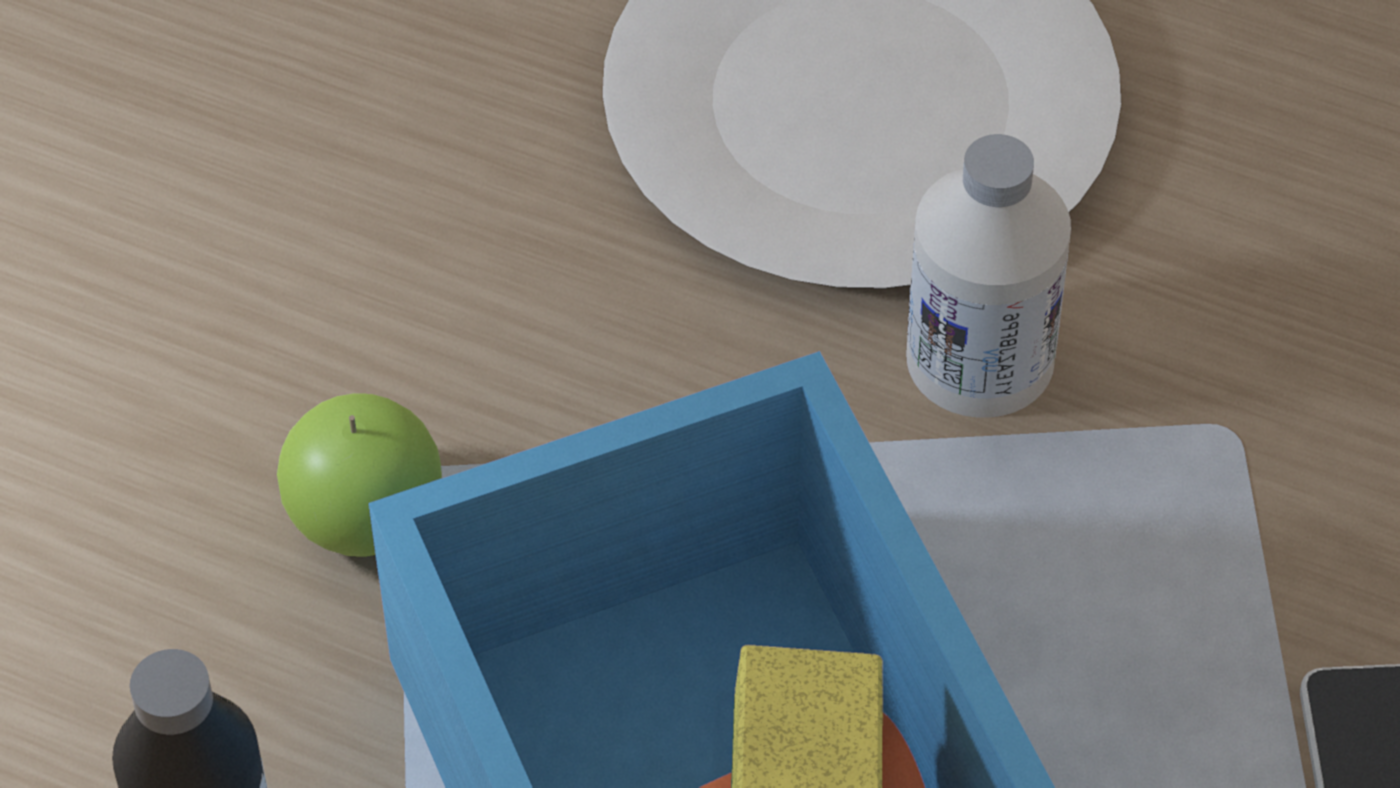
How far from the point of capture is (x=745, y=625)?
5.317 ft

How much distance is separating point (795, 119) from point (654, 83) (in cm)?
7.0

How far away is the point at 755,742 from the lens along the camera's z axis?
4.758ft

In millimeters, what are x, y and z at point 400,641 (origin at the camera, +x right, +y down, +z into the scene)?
(-125, 104, 1563)

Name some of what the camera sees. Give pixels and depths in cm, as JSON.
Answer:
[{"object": "plate", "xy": [847, 117], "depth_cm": 178.9}]

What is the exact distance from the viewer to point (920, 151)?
1.78m

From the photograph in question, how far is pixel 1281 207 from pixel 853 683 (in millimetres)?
412

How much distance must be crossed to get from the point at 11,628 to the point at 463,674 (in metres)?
0.26

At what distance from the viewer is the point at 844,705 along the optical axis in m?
1.47

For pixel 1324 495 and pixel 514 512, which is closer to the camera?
pixel 514 512

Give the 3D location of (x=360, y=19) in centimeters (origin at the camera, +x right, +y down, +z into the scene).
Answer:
(-16.7, -18.4, 183.2)

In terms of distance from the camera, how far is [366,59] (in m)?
1.82

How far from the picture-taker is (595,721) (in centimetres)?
159.2

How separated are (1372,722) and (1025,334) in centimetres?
22.6

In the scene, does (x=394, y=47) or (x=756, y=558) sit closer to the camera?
(x=756, y=558)

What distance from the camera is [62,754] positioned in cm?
158.8

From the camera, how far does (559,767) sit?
157.9cm

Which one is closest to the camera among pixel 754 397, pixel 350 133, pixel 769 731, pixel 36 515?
pixel 769 731
